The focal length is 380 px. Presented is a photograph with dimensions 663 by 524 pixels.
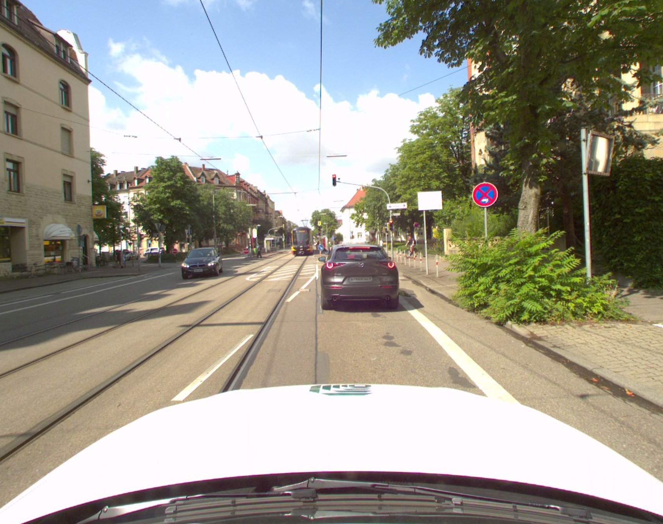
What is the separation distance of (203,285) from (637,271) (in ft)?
46.2

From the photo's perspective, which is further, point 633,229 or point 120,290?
point 120,290

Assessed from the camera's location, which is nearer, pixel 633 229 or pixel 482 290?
pixel 482 290

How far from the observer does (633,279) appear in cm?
926

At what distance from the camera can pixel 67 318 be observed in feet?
29.8

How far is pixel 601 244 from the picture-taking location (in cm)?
986

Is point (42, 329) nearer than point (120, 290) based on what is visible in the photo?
Yes

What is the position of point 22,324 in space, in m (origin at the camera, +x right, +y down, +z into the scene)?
(-7.09, 1.39, 8.84)

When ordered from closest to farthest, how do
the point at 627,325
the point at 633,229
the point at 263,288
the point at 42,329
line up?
1. the point at 627,325
2. the point at 42,329
3. the point at 633,229
4. the point at 263,288

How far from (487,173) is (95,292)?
16.5 metres

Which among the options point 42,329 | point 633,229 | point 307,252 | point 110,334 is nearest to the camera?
point 110,334

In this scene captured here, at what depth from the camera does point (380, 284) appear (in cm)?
813

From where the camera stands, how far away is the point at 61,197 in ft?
89.1

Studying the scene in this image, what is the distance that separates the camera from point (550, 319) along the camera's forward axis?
21.9 ft

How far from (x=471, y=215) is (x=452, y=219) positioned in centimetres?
328

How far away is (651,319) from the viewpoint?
631cm

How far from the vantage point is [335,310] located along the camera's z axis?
871 centimetres

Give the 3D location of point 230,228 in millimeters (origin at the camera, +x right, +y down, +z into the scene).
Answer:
(-17420, -5877, 65400)

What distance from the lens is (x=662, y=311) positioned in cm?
676

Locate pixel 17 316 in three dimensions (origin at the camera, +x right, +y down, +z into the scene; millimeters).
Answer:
(-8346, 1397, 10255)

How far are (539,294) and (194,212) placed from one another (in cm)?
4834

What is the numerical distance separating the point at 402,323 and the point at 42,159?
94.2 feet

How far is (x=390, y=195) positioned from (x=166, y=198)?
27354 mm
